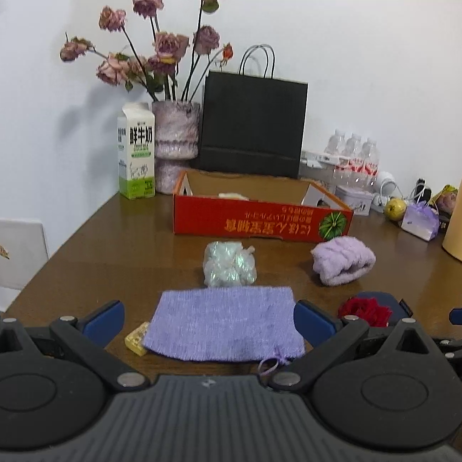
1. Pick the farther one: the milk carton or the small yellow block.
the milk carton
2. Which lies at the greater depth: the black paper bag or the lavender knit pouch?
the black paper bag
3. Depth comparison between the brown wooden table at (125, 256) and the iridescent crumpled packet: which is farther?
the brown wooden table
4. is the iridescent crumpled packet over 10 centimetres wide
no
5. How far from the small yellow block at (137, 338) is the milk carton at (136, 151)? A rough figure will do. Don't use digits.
forty-seven centimetres
